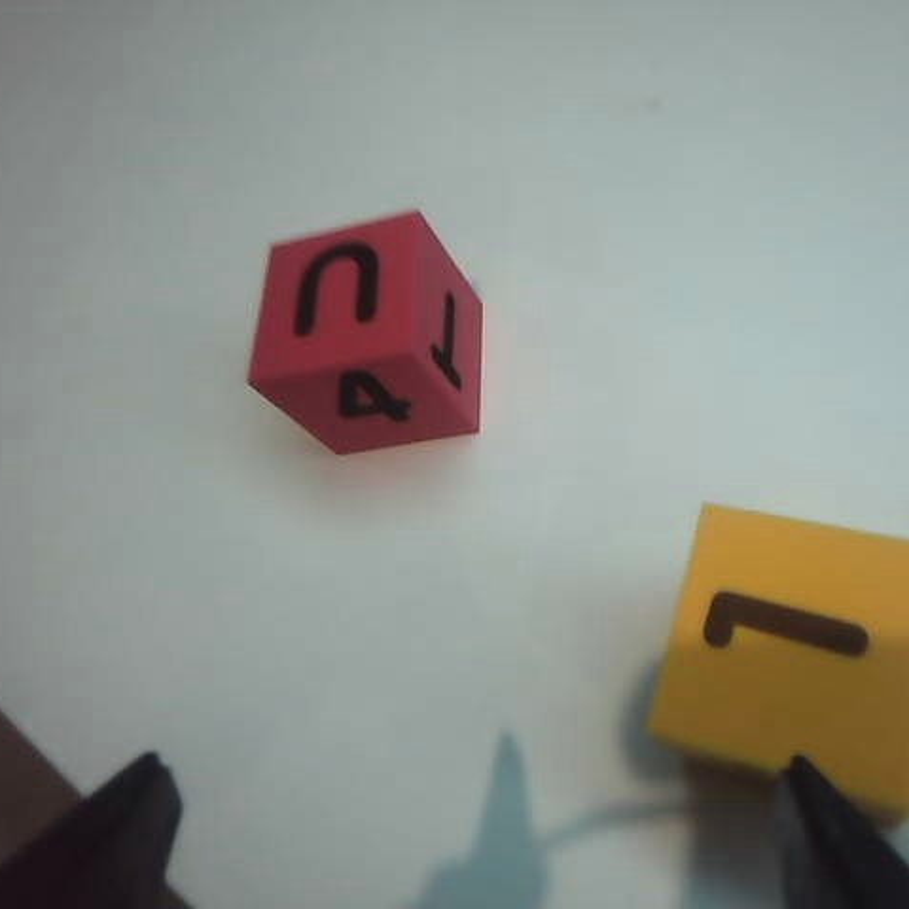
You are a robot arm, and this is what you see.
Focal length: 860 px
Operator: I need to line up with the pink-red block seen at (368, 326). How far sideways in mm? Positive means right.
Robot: -47
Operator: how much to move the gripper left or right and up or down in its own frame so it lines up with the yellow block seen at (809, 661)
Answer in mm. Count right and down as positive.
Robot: [+57, +42]
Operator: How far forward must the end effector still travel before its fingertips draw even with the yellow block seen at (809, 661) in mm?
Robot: 62
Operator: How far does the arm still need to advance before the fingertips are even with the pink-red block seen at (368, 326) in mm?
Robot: 160
